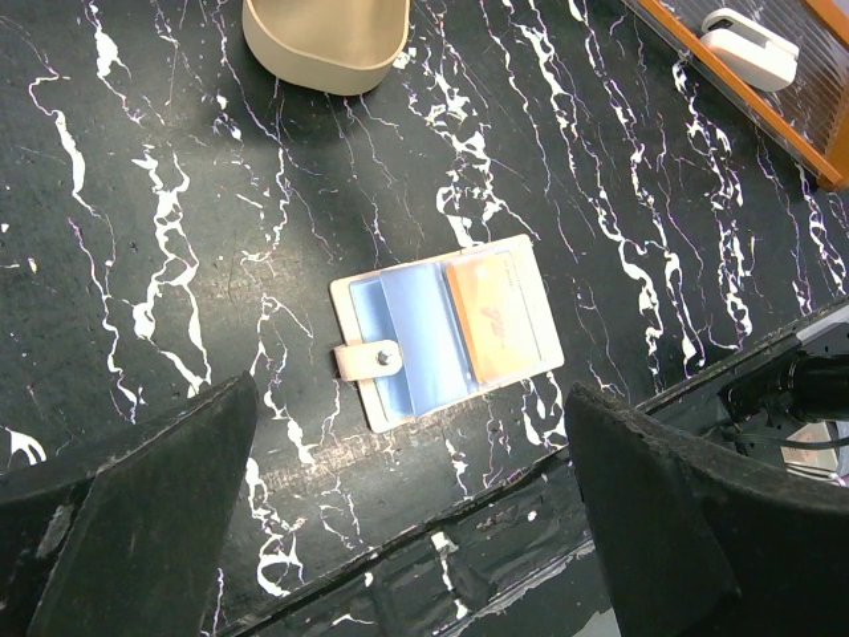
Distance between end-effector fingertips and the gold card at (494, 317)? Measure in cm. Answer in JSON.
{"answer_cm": 23}

